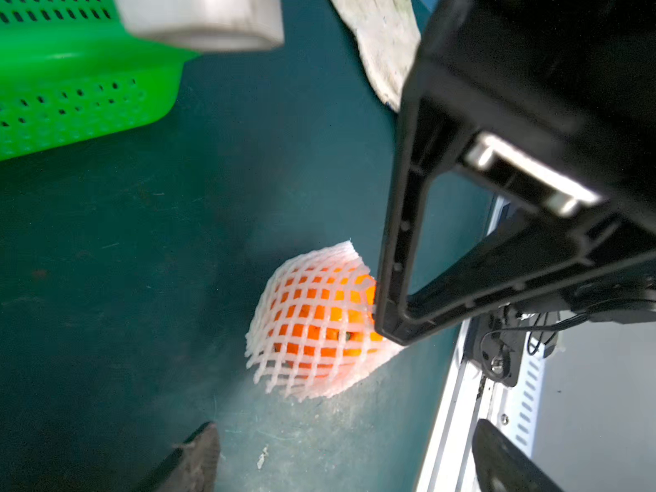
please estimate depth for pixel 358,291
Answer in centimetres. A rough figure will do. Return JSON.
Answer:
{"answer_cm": 13}
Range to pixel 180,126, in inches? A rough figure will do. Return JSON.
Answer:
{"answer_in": 8}
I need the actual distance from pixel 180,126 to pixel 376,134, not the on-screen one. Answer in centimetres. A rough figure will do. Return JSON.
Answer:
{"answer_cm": 17}
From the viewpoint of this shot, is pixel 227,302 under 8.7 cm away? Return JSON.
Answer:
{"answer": false}
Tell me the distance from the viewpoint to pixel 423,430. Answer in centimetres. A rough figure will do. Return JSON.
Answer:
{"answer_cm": 22}
